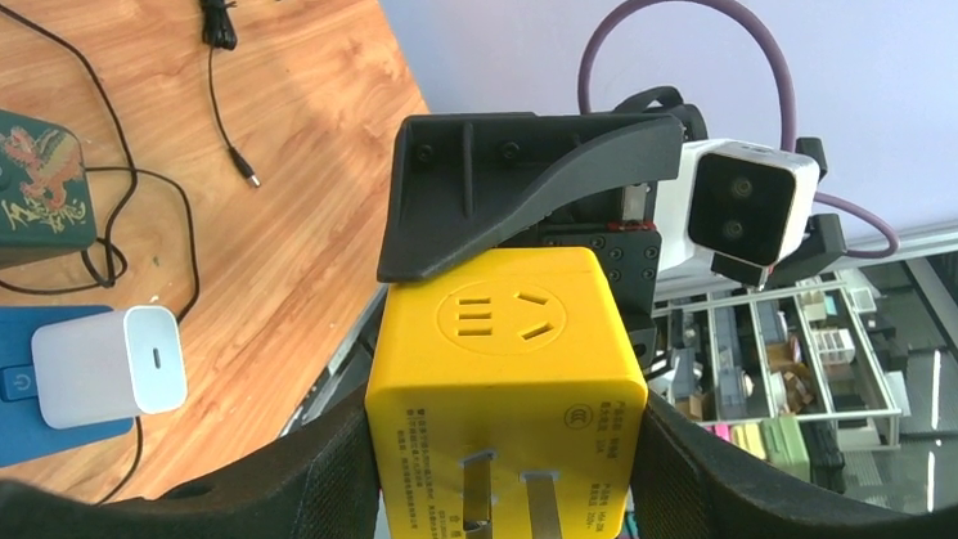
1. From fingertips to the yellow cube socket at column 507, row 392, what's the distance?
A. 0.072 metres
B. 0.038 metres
B
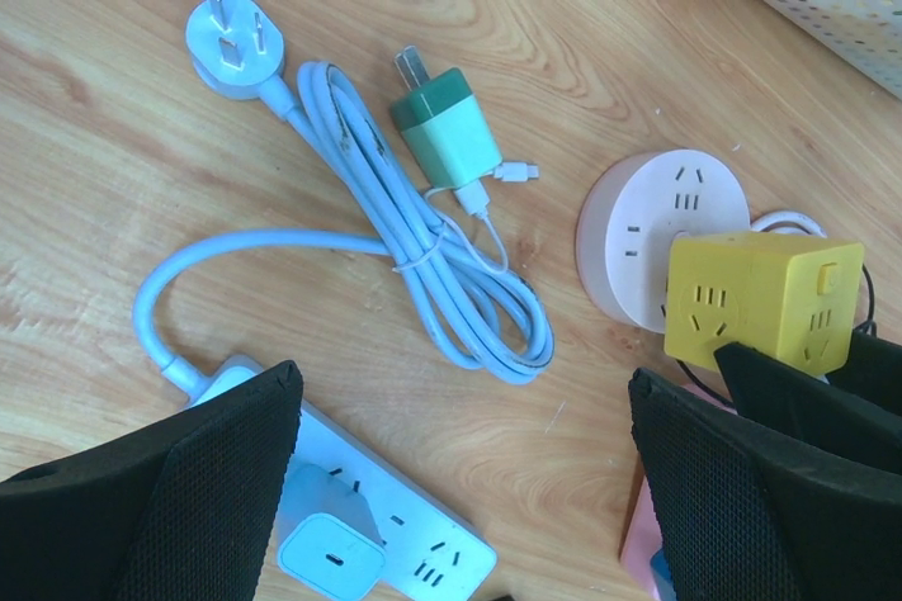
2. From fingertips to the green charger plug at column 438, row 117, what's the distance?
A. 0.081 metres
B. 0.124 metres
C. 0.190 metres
B
